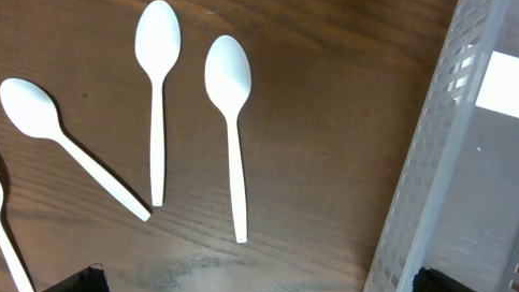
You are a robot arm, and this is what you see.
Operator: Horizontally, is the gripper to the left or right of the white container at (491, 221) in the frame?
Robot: Left
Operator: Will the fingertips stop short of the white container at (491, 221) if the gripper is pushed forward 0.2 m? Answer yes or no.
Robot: No
